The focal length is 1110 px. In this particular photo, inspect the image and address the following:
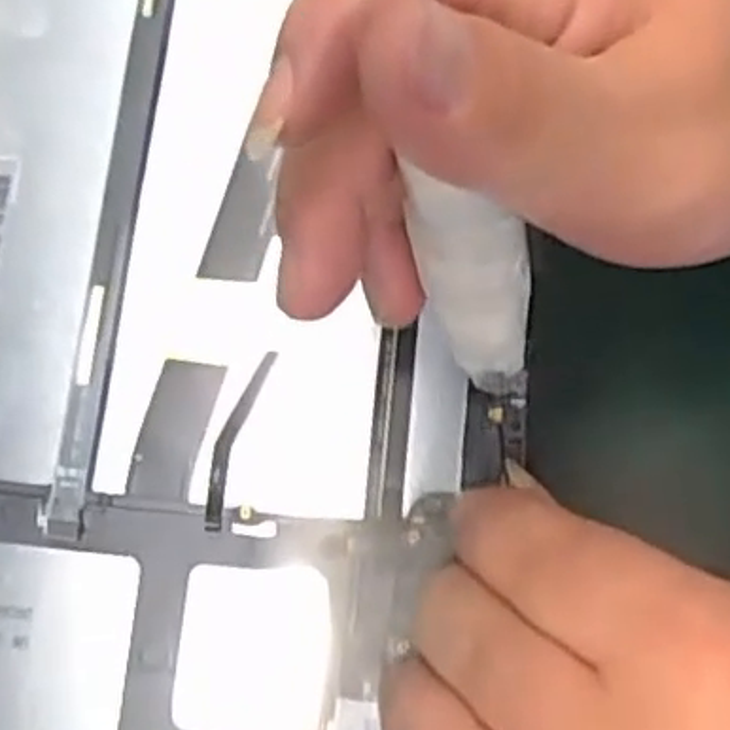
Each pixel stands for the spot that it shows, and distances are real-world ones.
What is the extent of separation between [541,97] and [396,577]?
11.0cm

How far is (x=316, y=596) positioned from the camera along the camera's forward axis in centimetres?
22.7

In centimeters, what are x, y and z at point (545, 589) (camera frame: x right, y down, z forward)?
(3.0, 3.7, 18.6)

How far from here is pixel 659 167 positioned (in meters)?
0.167

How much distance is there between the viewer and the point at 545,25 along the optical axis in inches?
6.44

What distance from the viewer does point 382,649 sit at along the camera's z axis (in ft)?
0.736

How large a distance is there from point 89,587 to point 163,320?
0.057 m

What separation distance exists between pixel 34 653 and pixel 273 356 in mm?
77

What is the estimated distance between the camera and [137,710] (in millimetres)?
223

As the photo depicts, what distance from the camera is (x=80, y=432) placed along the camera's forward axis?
231 mm

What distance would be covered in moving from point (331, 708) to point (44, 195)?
0.403ft

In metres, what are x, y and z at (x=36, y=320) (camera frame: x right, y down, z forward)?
(-0.070, -0.009, 0.235)

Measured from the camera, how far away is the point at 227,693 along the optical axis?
0.223 metres

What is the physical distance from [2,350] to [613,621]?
137 millimetres

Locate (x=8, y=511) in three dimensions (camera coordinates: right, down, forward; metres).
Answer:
(-0.073, 0.030, 0.230)

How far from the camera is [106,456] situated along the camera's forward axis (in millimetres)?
232

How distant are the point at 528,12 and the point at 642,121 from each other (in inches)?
0.92

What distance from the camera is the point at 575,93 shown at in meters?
0.158
